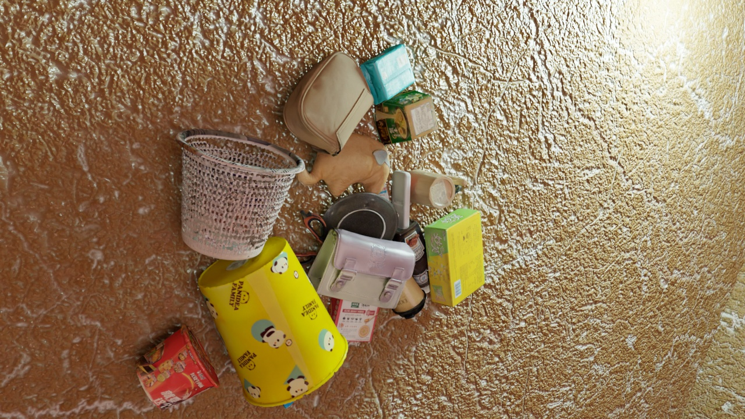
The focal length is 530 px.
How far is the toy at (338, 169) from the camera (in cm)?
114.3
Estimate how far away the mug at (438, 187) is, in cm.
127.7
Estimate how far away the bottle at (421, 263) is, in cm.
132.5
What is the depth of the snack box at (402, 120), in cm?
119.7
